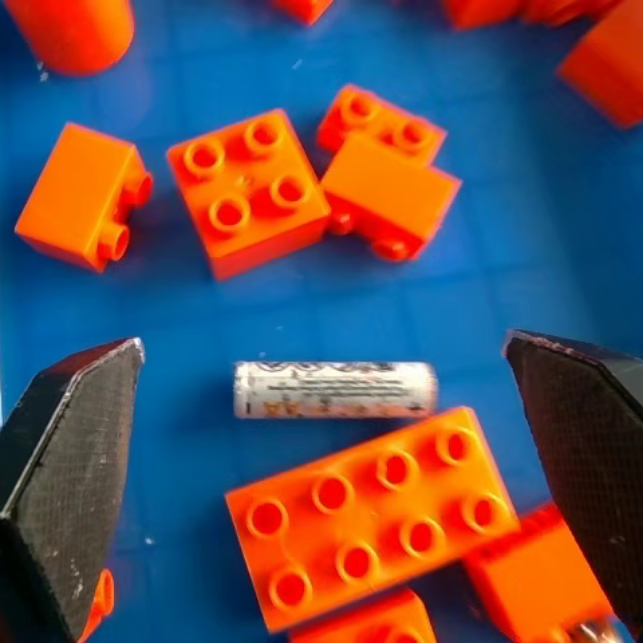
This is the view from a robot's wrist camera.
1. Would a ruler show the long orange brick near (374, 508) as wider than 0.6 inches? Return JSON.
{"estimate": true}
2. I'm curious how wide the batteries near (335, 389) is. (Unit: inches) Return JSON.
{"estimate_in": 0.5}
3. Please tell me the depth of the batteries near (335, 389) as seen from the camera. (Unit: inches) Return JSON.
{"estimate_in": 4.8}
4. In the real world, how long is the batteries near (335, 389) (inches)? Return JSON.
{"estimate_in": 1.8}
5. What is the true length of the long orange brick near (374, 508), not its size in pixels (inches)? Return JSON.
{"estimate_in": 2.4}
